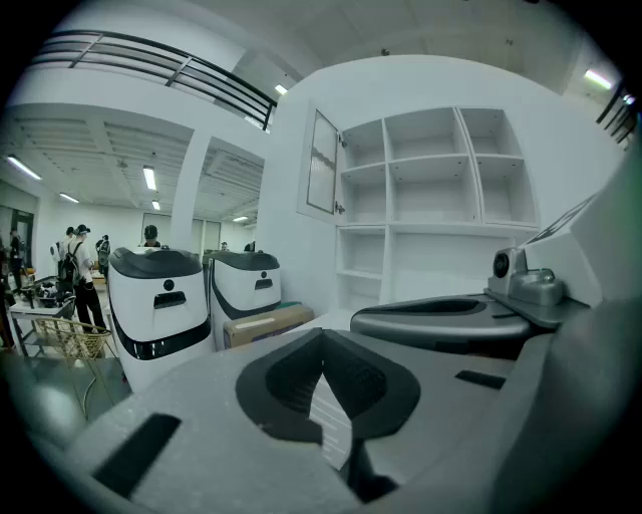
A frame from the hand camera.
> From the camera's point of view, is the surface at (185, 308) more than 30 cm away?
Yep
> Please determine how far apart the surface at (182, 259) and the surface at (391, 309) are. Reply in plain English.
Straight line: 92.4 cm.
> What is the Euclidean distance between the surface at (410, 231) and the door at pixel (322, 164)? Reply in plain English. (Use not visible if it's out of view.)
My estimate is 58.2 cm.
